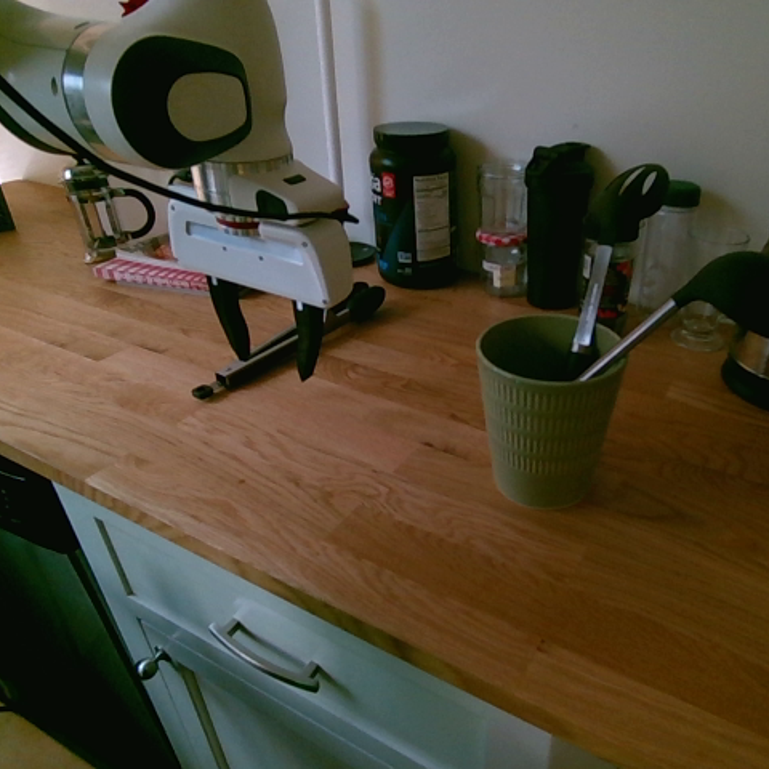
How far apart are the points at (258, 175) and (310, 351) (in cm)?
17.7
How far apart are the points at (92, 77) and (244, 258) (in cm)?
19.9
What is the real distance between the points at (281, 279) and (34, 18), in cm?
24.9
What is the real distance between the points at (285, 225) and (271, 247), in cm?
4.3
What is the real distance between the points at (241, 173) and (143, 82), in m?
0.118
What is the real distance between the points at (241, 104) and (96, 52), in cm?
9.4
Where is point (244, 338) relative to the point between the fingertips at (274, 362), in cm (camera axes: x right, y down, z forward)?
-3.5, -2.6, 0.7
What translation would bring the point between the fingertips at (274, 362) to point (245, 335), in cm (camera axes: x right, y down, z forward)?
-3.3, -3.0, 0.8
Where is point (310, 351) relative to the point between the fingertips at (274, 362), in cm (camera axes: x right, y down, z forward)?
4.7, -1.0, -3.5
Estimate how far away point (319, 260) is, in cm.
54.2
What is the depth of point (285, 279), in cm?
57.6
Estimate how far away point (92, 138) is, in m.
0.440
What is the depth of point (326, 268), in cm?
54.8
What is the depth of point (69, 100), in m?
0.425
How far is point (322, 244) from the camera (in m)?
0.542
